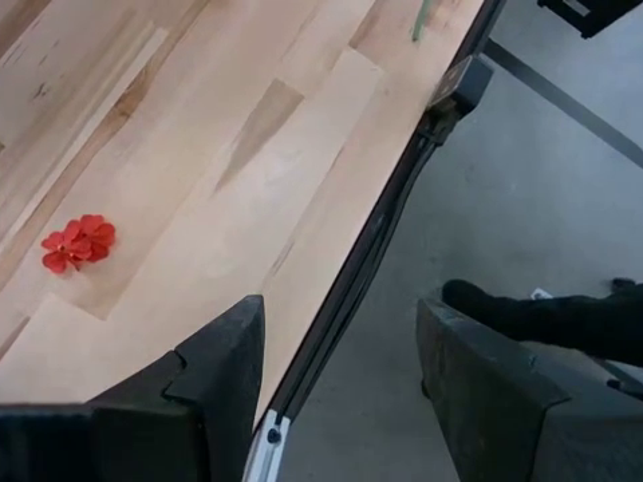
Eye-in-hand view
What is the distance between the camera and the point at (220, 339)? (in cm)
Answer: Roughly 7.9 cm.
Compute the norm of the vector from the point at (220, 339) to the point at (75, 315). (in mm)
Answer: 287 mm or so.
